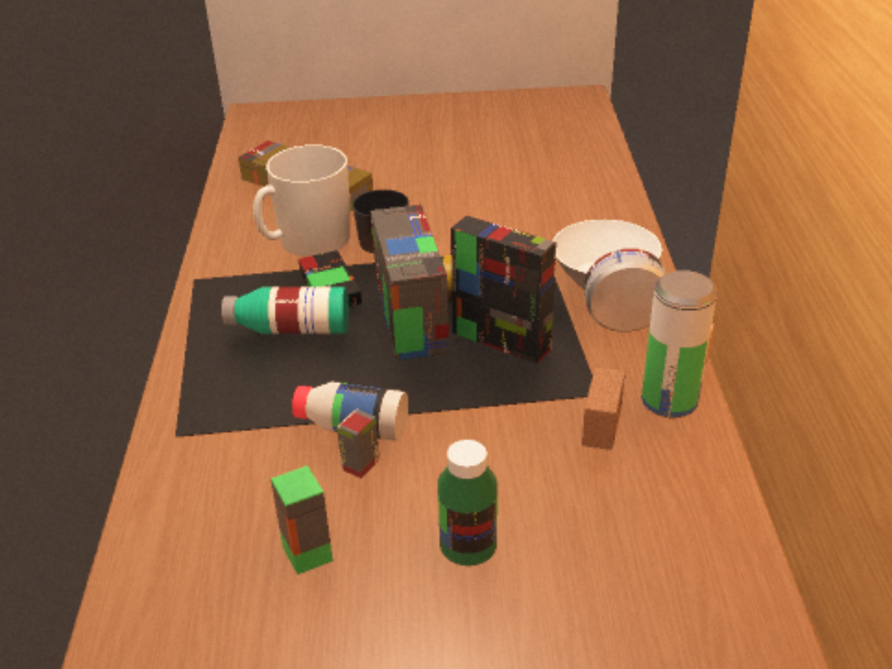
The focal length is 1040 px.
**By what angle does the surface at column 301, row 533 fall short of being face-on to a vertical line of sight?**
89°

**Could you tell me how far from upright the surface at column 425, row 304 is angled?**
0°

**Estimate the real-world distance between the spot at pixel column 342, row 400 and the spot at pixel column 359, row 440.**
6cm

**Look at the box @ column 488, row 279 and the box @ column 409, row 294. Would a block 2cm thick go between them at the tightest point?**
No

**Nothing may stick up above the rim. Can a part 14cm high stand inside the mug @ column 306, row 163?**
No

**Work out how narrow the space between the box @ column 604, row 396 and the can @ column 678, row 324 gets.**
2cm

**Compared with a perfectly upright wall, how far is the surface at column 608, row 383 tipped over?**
90°

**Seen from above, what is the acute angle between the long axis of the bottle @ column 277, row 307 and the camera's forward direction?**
87°

